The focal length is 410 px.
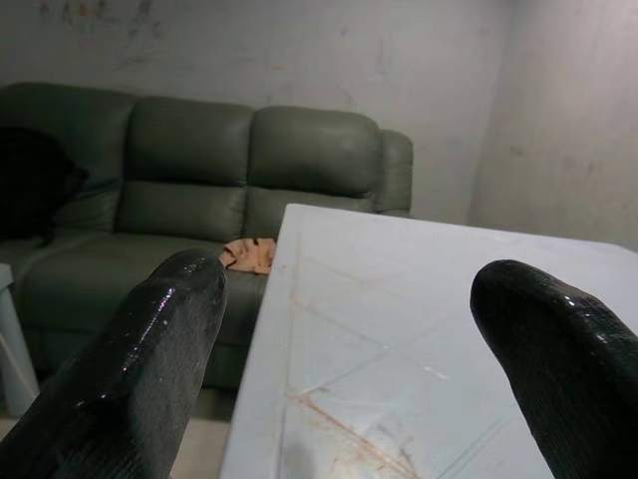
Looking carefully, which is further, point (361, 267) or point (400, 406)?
point (361, 267)

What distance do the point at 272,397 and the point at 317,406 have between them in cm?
3.5

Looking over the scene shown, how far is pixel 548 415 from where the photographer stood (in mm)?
75

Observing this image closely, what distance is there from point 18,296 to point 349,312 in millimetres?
1050

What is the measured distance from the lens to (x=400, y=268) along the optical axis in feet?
2.010

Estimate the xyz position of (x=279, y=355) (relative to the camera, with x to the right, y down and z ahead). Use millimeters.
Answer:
(-38, 104, 360)

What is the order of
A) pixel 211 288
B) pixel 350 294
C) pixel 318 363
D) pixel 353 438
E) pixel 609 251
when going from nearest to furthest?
pixel 211 288
pixel 353 438
pixel 318 363
pixel 350 294
pixel 609 251

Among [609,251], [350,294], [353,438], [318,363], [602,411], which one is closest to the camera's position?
[602,411]

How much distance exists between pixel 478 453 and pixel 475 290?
236 mm

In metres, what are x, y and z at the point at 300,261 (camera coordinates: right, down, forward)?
(-0.031, 0.032, 0.583)

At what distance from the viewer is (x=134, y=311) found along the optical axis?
70mm

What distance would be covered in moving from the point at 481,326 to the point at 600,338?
36 millimetres

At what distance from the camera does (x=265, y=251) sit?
129.9 cm

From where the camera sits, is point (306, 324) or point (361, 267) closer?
point (306, 324)

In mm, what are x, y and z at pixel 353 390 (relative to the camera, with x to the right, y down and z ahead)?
(26, 123, 329)

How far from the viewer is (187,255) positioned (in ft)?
0.306

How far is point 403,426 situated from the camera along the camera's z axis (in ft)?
0.976

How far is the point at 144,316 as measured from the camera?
6.8cm

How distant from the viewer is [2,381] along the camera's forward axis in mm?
1087

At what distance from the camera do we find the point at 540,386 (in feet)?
0.255

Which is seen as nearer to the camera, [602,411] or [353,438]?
[602,411]

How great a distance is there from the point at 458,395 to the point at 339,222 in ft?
1.755

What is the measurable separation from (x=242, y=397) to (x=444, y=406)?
0.161m
